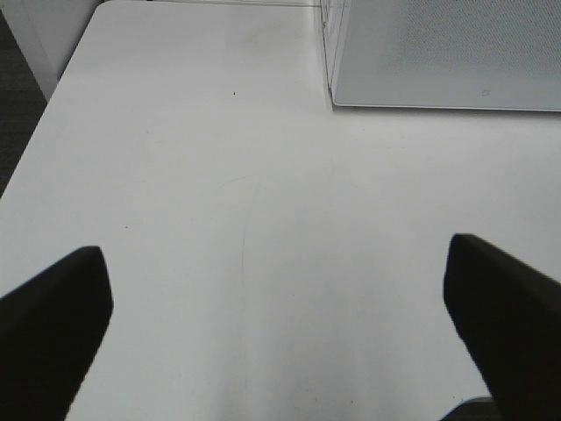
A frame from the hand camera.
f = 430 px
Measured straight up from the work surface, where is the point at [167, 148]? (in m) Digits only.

0.000

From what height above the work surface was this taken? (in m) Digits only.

0.363

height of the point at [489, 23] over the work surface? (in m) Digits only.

0.129

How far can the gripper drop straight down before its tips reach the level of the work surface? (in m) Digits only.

0.249

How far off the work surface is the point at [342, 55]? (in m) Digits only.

0.087

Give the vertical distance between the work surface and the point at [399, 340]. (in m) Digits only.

0.000

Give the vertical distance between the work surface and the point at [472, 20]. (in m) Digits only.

0.131

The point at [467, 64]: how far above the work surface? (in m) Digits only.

0.078

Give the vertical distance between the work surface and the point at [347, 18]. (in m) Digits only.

0.129

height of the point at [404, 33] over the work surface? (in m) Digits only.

0.116

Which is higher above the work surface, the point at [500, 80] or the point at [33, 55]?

point at [500, 80]

